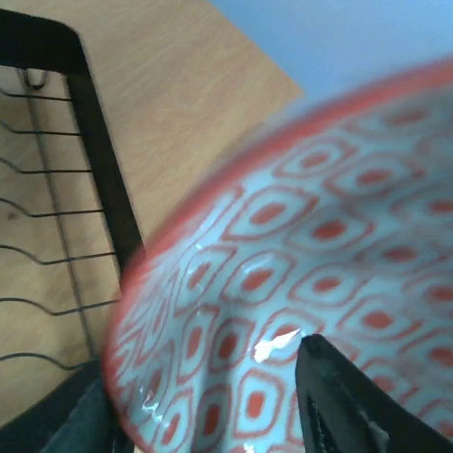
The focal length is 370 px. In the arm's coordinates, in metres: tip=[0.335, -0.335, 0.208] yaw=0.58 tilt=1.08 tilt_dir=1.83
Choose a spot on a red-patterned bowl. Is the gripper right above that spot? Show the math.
Red-patterned bowl: pixel (372, 217)
Going straight down, the gripper lands at: (72, 405)
Error right in the picture ≈ 0.043 m
Error up in the picture ≈ 0.044 m
Picture right, in the arm's axes = (cos(yaw), sin(yaw)) = (cos(0.58), sin(0.58)) = (0.836, 0.548)
Picture up, in the arm's axes = (-sin(yaw), cos(yaw)) = (-0.548, 0.836)
Move = error right × picture right + error up × picture up = 0.043 × (0.836, 0.548) + 0.044 × (-0.548, 0.836) = (0.012, 0.060) m
Goal = tip + move = (0.335, -0.335) + (0.012, 0.060) = (0.347, -0.275) m
Length of the move = √(0.012² + 0.060²) = 0.061 m
Lined up (within 0.02 m)? 0.061 ≥ 0.02, so no
